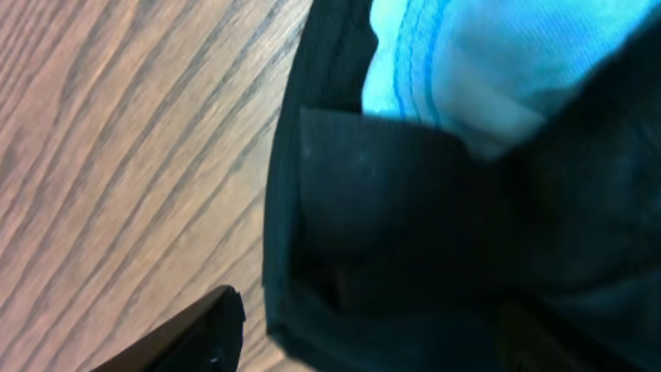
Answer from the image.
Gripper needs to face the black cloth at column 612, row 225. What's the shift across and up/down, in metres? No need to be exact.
0.06 right, then 0.02 up

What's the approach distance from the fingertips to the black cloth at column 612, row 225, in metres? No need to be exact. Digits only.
0.01

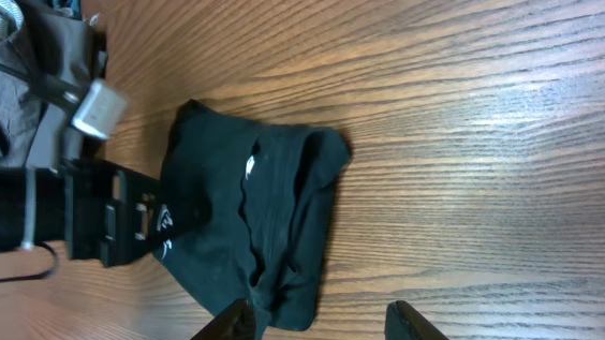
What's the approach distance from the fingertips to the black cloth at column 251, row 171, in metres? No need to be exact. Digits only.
0.18

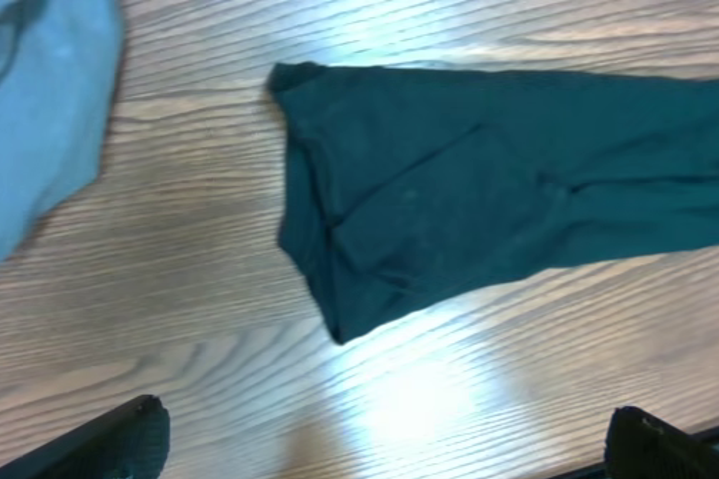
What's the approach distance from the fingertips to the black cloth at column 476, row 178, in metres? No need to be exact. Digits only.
0.25

